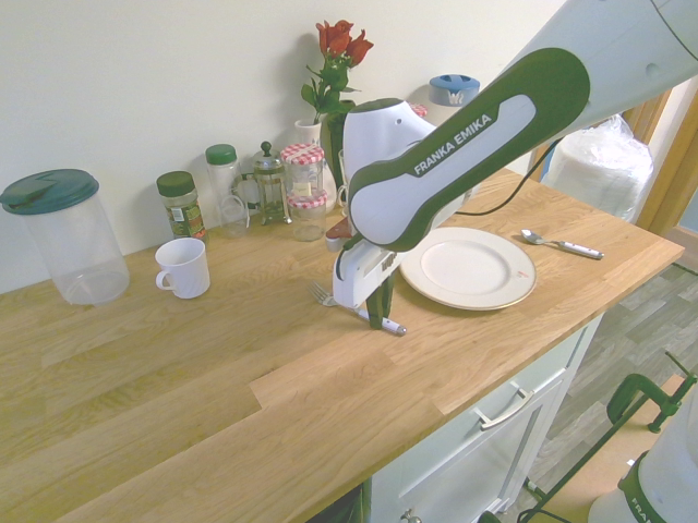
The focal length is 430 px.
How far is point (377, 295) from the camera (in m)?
0.657
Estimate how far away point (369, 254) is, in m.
0.575
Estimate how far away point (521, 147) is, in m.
0.338
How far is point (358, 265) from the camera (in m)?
0.559
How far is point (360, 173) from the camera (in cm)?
44.3
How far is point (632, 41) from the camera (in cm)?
29.3
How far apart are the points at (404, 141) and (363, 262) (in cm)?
16.3
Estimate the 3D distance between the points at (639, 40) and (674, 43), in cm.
2.1
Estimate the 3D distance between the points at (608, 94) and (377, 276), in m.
0.367
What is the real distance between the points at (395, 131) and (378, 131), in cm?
1.9
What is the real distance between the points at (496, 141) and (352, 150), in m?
0.216
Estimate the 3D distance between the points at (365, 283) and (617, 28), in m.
0.389
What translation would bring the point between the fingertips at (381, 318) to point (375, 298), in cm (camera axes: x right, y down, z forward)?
-1.2, -3.9, -4.8
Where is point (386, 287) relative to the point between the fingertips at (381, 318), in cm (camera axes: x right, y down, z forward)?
0.5, -5.5, -4.2
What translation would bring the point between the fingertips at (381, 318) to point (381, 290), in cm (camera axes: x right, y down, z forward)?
-0.4, -5.1, -5.6
